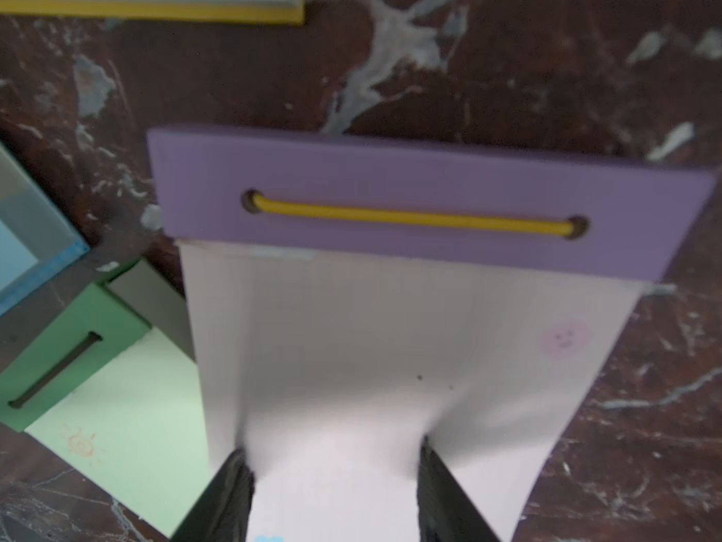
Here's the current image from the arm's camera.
**Give the up/down error between the gripper's forward axis and the white page at pixel <323, 331>, measured in the wrist camera view. Give it in centimeters.**
Up: 3.9 centimetres.

**Please report the left/right offset of the white page at pixel <323, 331> from the gripper. Give it in centimeters.**
Left: 0.2 centimetres.

**Range to the white page at pixel <323, 331> (centimeters)?**
8.2 centimetres.

